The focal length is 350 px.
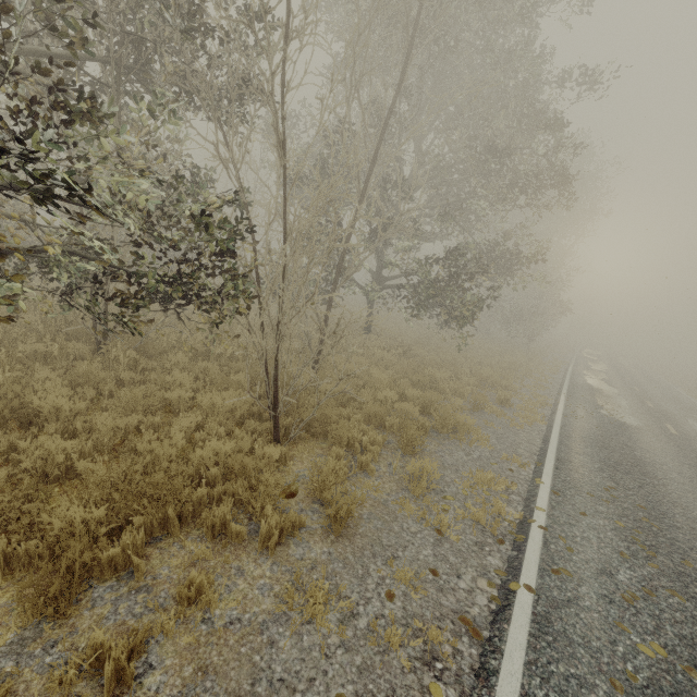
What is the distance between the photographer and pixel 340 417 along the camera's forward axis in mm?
7734

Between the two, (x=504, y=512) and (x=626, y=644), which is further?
(x=504, y=512)

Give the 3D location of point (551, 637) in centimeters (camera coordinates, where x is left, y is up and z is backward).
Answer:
(-208, -295, -356)

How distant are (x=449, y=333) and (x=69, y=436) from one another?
22.9m

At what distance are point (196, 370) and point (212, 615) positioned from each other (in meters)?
5.93

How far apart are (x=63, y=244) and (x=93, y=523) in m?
4.92

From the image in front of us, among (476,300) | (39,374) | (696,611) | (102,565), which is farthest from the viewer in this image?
(476,300)

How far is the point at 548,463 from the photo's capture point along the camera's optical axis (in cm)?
782

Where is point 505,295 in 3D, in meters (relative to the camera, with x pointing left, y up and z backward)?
(-13.82, 4.64, -30.61)

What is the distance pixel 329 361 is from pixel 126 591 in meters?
8.77

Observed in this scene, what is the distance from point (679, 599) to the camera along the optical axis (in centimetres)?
443

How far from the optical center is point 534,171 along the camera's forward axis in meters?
13.1

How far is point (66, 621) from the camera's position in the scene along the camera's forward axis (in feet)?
9.45

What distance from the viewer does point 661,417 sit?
1484cm

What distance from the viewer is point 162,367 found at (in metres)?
8.50

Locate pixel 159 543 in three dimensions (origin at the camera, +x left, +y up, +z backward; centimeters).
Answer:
(206, -214, -381)

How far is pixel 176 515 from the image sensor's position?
4.08m

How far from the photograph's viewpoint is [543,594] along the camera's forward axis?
13.5 ft

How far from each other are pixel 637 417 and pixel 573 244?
54.7 ft

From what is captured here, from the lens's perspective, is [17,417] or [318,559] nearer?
[318,559]

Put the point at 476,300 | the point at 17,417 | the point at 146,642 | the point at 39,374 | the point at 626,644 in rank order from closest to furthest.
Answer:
the point at 146,642 < the point at 626,644 < the point at 17,417 < the point at 39,374 < the point at 476,300

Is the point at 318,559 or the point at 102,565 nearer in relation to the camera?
the point at 102,565
